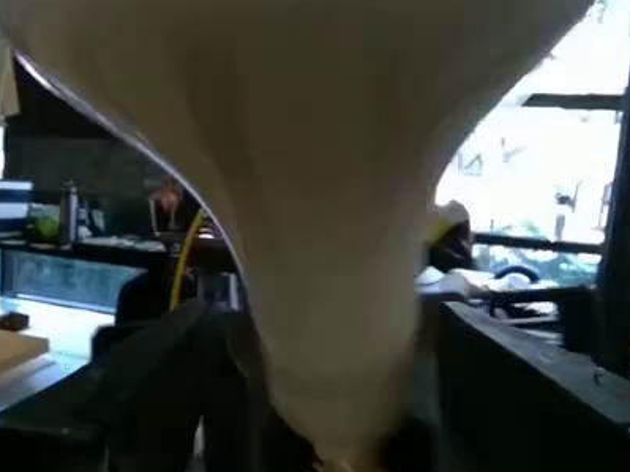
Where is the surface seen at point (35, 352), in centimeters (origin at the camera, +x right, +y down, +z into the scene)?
(-50.7, 21.2, 87.7)

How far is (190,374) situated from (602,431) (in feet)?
0.201

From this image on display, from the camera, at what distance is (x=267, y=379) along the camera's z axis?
10.6 cm

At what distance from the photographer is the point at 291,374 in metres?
0.105

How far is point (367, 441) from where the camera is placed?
0.105m

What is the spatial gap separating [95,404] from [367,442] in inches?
2.43

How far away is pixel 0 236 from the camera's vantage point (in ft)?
6.899

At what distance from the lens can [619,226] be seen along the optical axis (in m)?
0.431

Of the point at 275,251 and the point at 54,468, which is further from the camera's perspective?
the point at 275,251

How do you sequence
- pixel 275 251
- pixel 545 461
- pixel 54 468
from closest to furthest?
pixel 54 468, pixel 545 461, pixel 275 251

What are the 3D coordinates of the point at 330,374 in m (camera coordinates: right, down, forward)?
(0.003, 0.028, 0.104)

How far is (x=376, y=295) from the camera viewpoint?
9.9cm

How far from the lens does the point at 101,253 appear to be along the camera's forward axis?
212.8 centimetres

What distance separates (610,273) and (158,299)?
2.036m

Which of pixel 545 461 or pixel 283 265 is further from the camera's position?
pixel 283 265

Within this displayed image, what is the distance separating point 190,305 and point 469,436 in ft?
0.184

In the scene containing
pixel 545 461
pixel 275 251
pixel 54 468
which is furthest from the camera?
pixel 275 251

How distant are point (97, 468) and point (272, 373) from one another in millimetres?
53

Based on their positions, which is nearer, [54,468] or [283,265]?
[54,468]

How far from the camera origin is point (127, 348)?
7.9cm

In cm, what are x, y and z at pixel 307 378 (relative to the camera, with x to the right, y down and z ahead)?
(-0.2, 2.9, 10.5)

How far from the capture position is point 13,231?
215.2 centimetres
